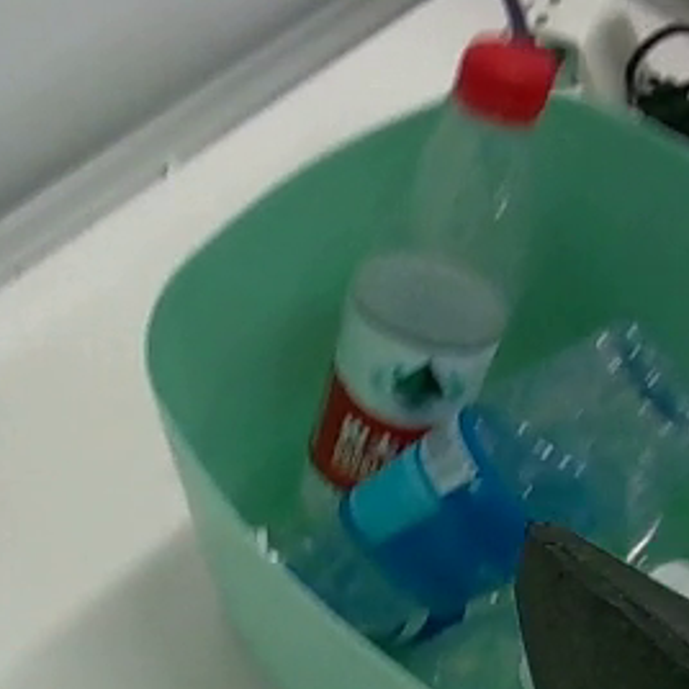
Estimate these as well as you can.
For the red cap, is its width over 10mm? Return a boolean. True
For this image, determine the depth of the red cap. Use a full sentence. From the viewpoint of this photo, the red cap is 322mm away.
